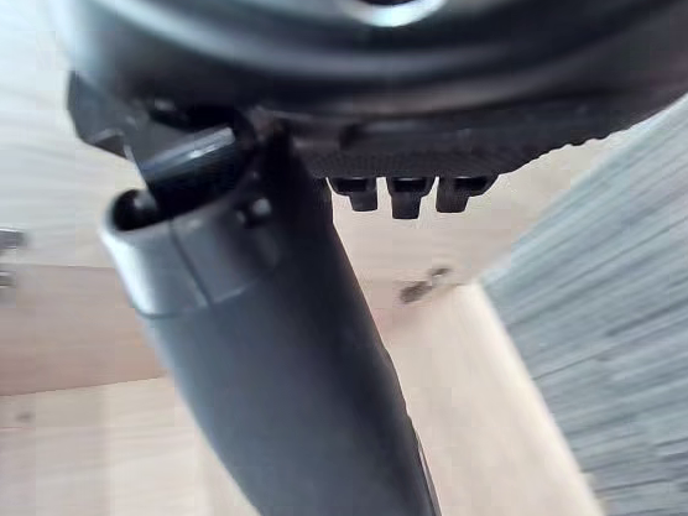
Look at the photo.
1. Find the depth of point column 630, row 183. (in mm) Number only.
565
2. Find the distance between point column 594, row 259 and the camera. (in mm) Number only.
603
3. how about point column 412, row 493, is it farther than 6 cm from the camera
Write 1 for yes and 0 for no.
1
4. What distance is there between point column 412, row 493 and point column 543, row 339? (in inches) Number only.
26.9
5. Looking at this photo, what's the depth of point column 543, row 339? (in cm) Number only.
66.6
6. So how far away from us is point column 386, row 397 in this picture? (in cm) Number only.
7.7
